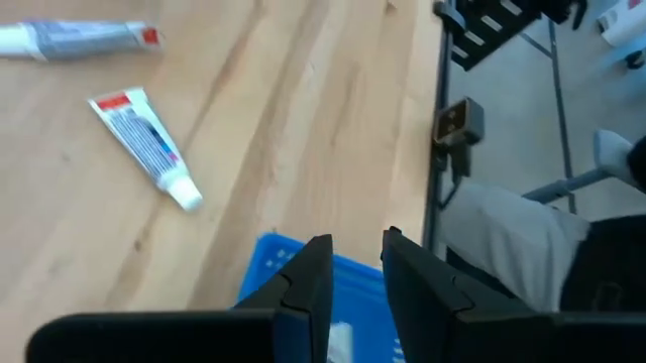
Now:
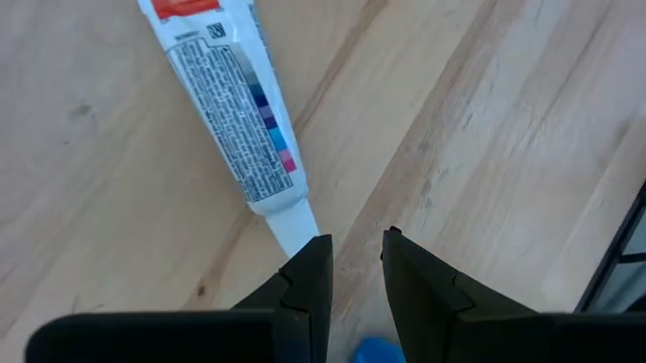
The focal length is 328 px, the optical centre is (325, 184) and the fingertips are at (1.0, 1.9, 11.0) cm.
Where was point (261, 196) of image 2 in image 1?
[161, 173]
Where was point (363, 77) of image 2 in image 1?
[215, 124]
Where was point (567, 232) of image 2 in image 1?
[388, 191]
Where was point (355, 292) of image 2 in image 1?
[240, 242]
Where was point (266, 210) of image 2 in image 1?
[166, 183]
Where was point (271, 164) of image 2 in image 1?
[164, 159]
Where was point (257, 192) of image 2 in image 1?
[159, 172]
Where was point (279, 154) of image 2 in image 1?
[168, 155]
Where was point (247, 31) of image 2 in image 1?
[146, 111]
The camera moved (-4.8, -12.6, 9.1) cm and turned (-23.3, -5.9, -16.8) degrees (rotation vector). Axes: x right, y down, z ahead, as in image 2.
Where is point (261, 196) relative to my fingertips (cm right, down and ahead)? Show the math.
Match in image 1: (161, 173)
Lens distortion: small
Without the rotation = (161, 173) rotated by (23.3, 5.9, 16.8) degrees = (214, -14)
Shift in y = -14 - 196 = -210 px
Pixels from centre = -14 - 184 = -198 px
Depth = (focal length · move down - pixels from centre · move ahead) / shift = (328 · (-12.6) - (-198) · 9.1) / (-210) = (-4132.8 - (-1801.8)) / (-210) = -2331 / (-210) = 11.1 cm
Right of the camera = (x - centre x) · depth / focal length = (261 - 325) · 11.1 / 328 = -2.2 cm
Down from the camera = (y - centre y) · depth / focal length = (196 - 184) · 11.1 / 328 = 0.4 cm
Offset = (right, down, depth) - fingertips = (-2.2, 0.4, 11.1) - (1.0, 1.9, 11.0) = (-3.2, -1.5, 0.1) cm
Between the fingers? maybe
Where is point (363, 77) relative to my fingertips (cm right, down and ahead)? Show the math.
Match in image 1: (215, 124)
Lens distortion: small
Without the rotation = (215, 124) rotated by (23.3, 5.9, 16.8) degrees = (281, -60)
Shift in y = -60 - 77 = -137 px
Pixels from centre = -60 - 184 = -244 px
Depth = (focal length · move down - pixels from centre · move ahead) / shift = (328 · (-12.6) - (-244) · 9.1) / (-137) = (-4132.8 - (-2220.4)) / (-137) = -1912.4 / (-137) = 14.0 cm
Right of the camera = (x - centre x) · depth / focal length = (363 - 325) · 14.0 / 328 = 1.6 cm
Down from the camera = (y - centre y) · depth / focal length = (77 - 184) · 14.0 / 328 = -4.6 cm
Offset = (right, down, depth) - fingertips = (1.6, -4.6, 14.0) - (1.0, 1.9, 11.0) = (0.6, -6.5, 3.0) cm
Between the fingers? no
